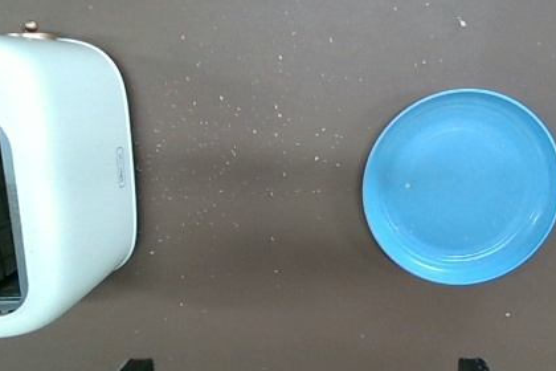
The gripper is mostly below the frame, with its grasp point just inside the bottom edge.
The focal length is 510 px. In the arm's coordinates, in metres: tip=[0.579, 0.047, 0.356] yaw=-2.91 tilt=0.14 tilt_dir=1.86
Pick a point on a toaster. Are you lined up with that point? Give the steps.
Toaster: at (25, 117)
Spot straight below the gripper: (327, 155)
Error right in the image ~ -0.201 m
Error up in the image ~ 0.062 m
Image right, in the arm's axes = (cos(yaw), sin(yaw)) = (cos(-2.91), sin(-2.91)) = (-0.973, -0.230)
Image up, in the arm's axes = (-sin(yaw), cos(yaw)) = (0.230, -0.973)
Move = error right * image right + error up * image up = -0.201 * (-0.973, -0.230) + 0.062 * (0.230, -0.973) = (0.210, -0.014) m
New position = tip + move = (0.579, 0.047) + (0.210, -0.014) = (0.789, 0.033) m
Distance to move = sqrt(0.210**2 + (-0.014)**2) = 0.210 m
Lined up (within 0.02 m)? 0.210 >= 0.02, so no
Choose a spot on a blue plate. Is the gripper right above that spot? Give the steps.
Blue plate: at (463, 170)
Spot straight below the gripper: (327, 155)
Error right in the image ~ 0.136 m
Error up in the image ~ -0.017 m
Image right, in the arm's axes = (cos(yaw), sin(yaw)) = (cos(-2.91), sin(-2.91)) = (-0.973, -0.230)
Image up, in the arm's axes = (-sin(yaw), cos(yaw)) = (0.230, -0.973)
Move = error right * image right + error up * image up = 0.136 * (-0.973, -0.230) + (-0.017) * (0.230, -0.973) = (-0.136, -0.015) m
New position = tip + move = (0.579, 0.047) + (-0.136, -0.015) = (0.443, 0.032) m
Distance to move = sqrt((-0.136)**2 + (-0.015)**2) = 0.137 m
Lined up (within 0.02 m)? 0.137 >= 0.02, so no
